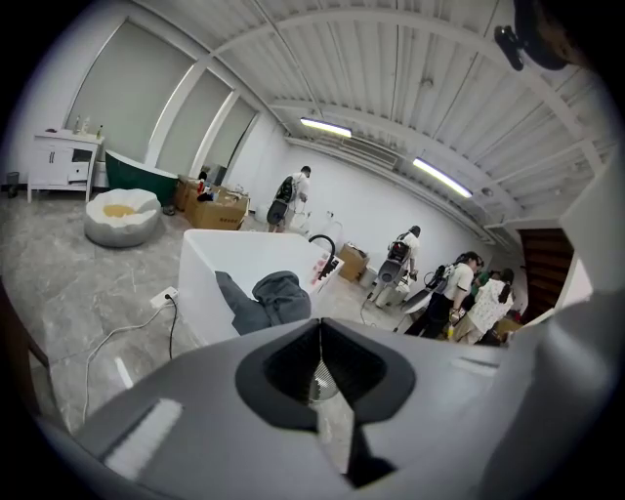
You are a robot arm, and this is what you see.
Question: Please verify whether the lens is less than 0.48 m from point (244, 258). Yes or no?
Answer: No

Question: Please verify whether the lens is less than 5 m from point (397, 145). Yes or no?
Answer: Yes

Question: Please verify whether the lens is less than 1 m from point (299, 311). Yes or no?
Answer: Yes

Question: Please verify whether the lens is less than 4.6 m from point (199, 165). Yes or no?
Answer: Yes

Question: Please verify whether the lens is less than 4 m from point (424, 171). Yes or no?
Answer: Yes

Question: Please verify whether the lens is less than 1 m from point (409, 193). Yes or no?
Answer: No

